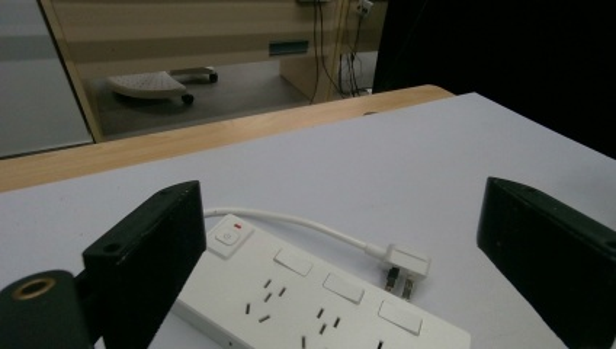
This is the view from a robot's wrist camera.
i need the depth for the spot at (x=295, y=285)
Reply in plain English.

From the lens, the spot at (x=295, y=285) is about 234 mm away.

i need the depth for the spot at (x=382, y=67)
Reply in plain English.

From the lens, the spot at (x=382, y=67) is about 1528 mm away.

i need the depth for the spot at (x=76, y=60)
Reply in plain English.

From the lens, the spot at (x=76, y=60) is about 1118 mm away.

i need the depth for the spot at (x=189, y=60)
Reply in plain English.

From the lens, the spot at (x=189, y=60) is about 1316 mm away.

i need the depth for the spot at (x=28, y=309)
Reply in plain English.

From the lens, the spot at (x=28, y=309) is about 51 mm away.

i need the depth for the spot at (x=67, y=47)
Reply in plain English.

From the lens, the spot at (x=67, y=47) is about 1086 mm away.

